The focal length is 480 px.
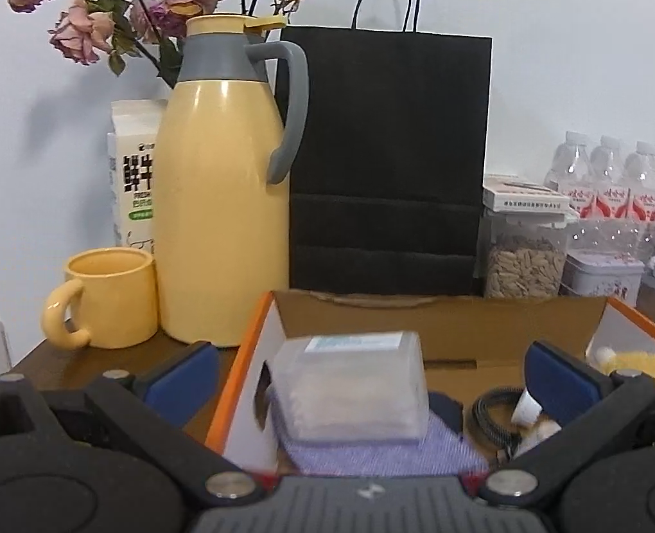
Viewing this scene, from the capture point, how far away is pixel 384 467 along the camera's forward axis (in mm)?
261

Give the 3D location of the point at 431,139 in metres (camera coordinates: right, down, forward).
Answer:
(0.120, -0.147, 0.537)

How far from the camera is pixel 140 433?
7.7 centimetres

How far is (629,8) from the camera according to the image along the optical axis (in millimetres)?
557

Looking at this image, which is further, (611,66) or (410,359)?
(611,66)

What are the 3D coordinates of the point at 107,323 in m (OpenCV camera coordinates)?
(-0.214, 0.058, 0.431)

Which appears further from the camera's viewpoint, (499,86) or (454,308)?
(499,86)

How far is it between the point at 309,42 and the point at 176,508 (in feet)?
1.816

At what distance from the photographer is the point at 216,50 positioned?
0.402 meters

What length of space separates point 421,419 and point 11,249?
2.589ft

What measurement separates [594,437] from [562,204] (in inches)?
19.88

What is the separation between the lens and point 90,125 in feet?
2.184

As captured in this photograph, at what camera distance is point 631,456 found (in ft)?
0.195

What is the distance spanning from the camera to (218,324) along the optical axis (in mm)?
451

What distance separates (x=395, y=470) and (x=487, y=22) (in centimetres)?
59.9

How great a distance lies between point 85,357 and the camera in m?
0.420

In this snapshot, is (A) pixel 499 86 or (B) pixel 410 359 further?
(A) pixel 499 86
